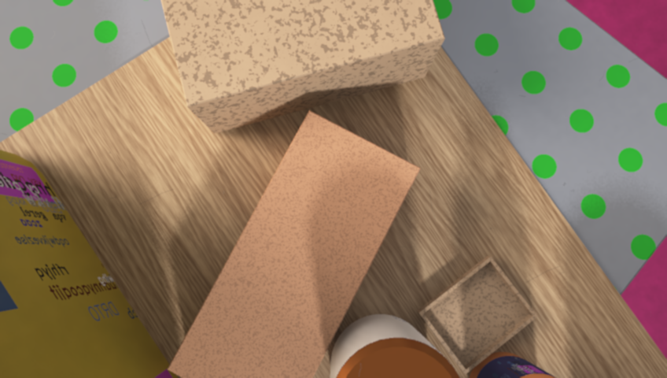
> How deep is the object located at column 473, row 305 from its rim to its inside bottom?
0.8 cm.
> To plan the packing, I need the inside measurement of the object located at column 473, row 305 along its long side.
6.3 cm.
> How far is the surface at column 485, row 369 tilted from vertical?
0°.
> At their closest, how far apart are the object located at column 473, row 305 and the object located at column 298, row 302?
5.0 cm.
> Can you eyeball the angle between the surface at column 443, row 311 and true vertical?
90°.
